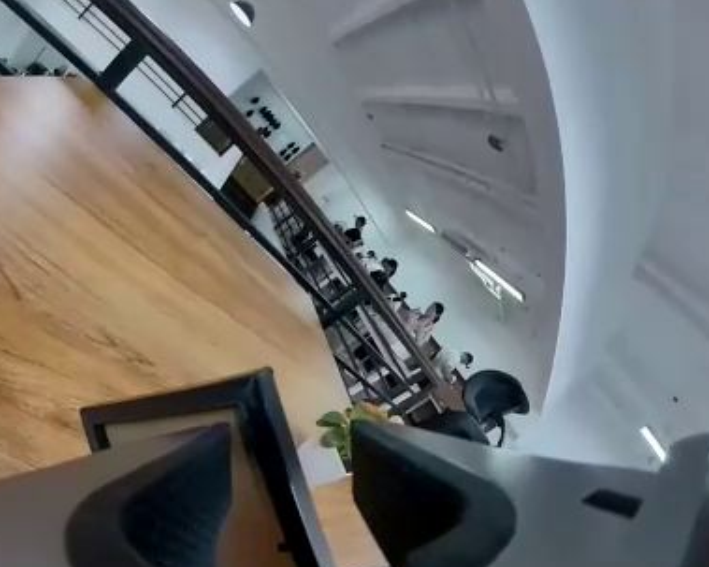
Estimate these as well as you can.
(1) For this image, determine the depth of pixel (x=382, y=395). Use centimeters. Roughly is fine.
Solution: ~234 cm
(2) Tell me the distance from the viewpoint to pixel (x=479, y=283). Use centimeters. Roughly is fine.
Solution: ~544 cm
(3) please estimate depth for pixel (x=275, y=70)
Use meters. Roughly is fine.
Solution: ~4.50 m
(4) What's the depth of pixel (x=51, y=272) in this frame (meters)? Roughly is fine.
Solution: ~0.16 m
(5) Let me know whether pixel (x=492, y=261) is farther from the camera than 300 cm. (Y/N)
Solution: Y
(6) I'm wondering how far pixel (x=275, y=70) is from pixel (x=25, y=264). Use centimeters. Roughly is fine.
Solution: ~607 cm
